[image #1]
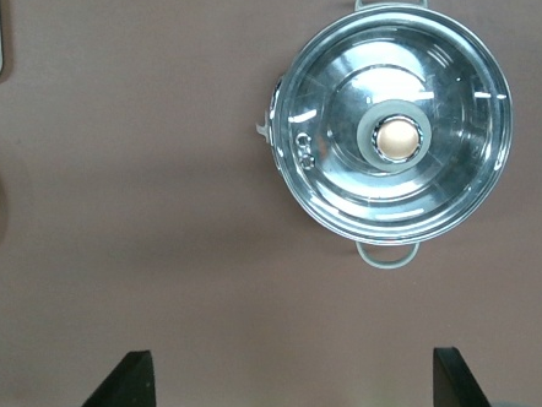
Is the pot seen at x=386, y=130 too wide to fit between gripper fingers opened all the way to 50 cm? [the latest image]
no
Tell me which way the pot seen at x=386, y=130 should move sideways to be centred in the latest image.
left
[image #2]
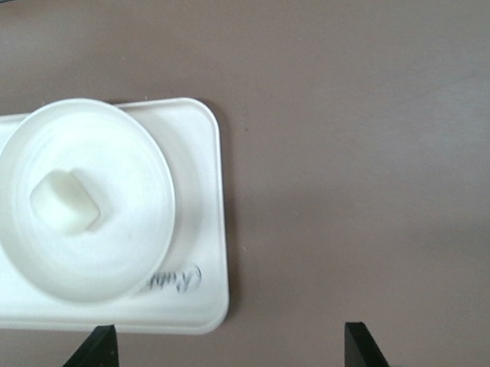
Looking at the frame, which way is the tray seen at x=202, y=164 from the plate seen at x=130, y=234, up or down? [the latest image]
up
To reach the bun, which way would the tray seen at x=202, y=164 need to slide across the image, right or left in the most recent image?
left
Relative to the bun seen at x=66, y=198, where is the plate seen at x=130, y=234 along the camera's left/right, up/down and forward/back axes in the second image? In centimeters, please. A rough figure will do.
right by 5, down by 4, forward by 2
